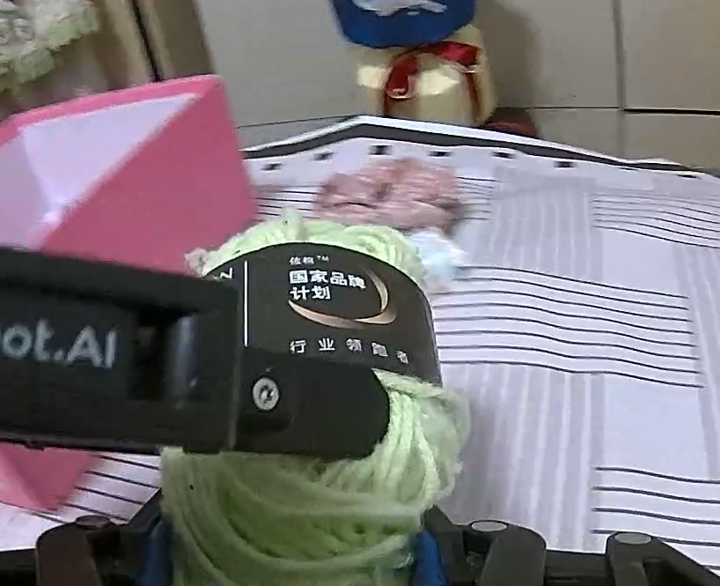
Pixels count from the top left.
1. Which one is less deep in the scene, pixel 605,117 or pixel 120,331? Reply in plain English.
Between pixel 605,117 and pixel 120,331, the lens is nearest to pixel 120,331.
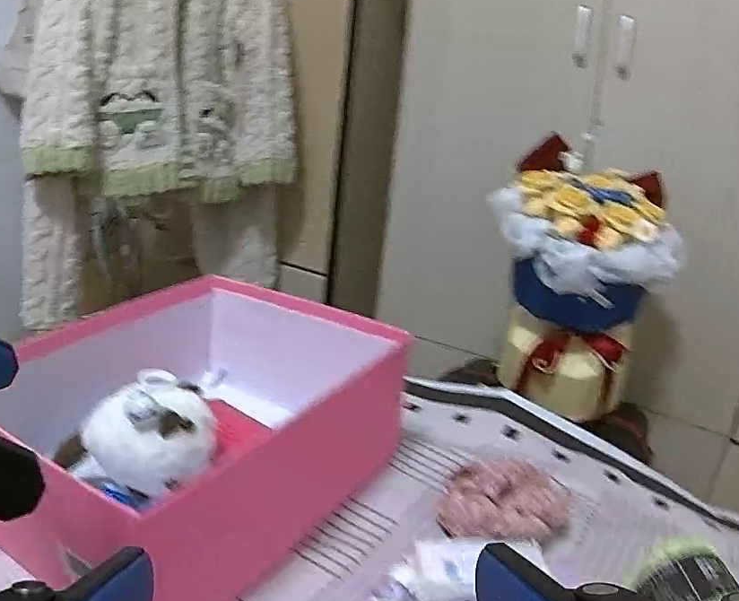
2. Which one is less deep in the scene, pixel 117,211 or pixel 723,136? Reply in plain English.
Between pixel 117,211 and pixel 723,136, the lens is nearest to pixel 723,136.
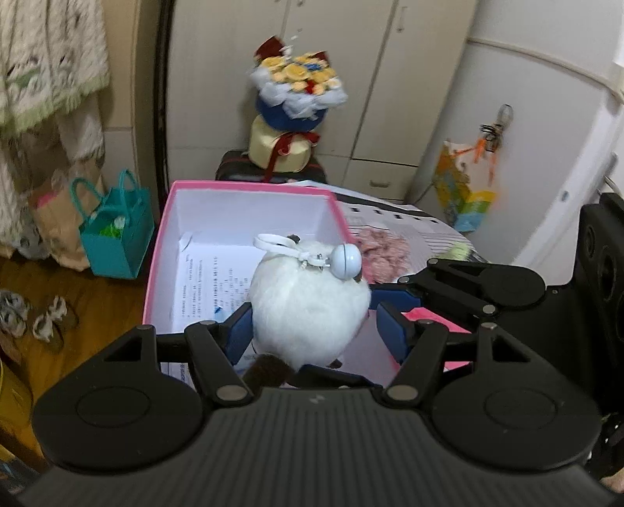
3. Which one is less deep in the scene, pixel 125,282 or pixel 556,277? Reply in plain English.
Between pixel 125,282 and pixel 556,277, the lens is nearest to pixel 556,277.
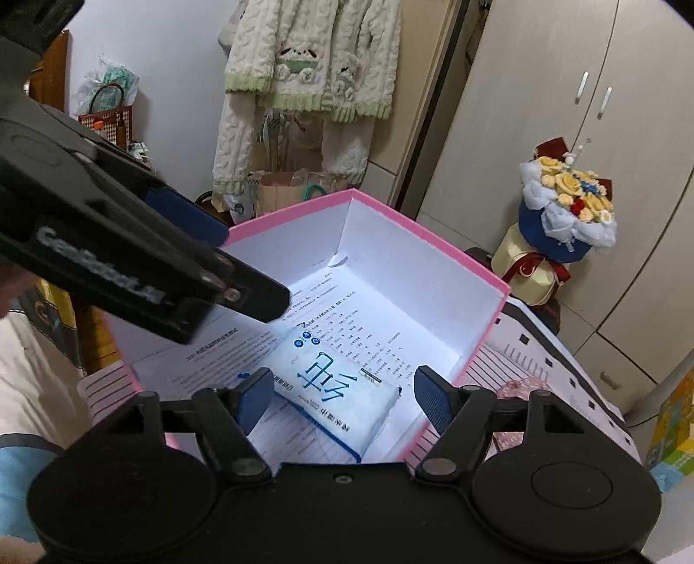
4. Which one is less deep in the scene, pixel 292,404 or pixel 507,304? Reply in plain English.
Between pixel 292,404 and pixel 507,304, the lens is nearest to pixel 292,404.
